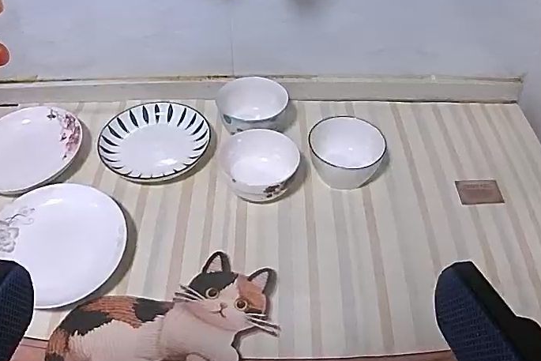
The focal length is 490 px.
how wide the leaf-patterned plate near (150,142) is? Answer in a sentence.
For the leaf-patterned plate near (150,142), the width is 7.7 inches.
